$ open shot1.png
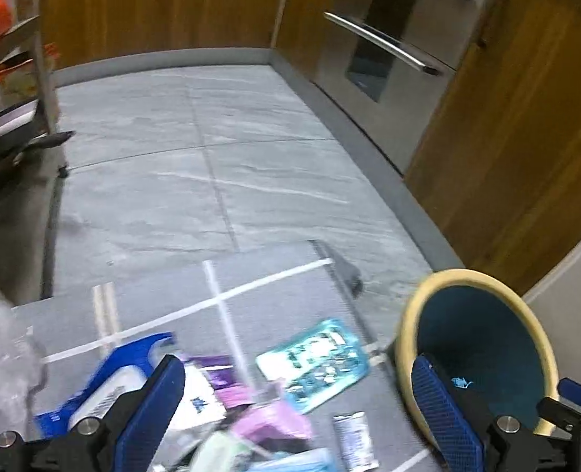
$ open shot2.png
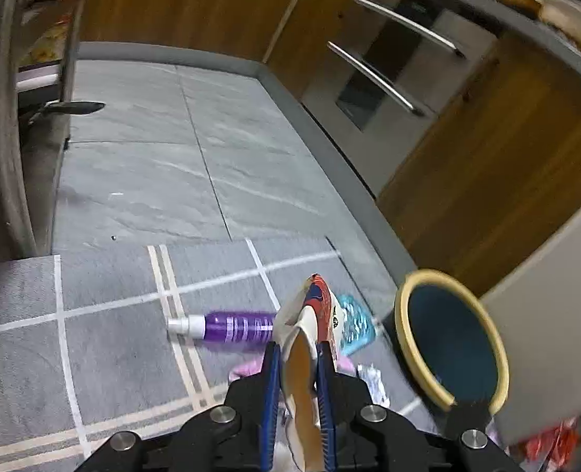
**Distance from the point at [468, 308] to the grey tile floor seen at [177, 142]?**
35.2 in

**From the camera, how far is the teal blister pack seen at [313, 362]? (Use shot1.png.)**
11.4 in

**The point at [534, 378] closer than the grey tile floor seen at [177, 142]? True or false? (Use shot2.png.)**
true

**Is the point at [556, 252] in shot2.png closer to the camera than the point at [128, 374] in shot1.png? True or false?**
false

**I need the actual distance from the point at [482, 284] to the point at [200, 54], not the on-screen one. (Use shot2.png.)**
60.1 in

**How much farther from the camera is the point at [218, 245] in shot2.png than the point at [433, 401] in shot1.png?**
12.6 in

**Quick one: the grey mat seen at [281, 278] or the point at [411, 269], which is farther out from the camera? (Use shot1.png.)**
the point at [411, 269]

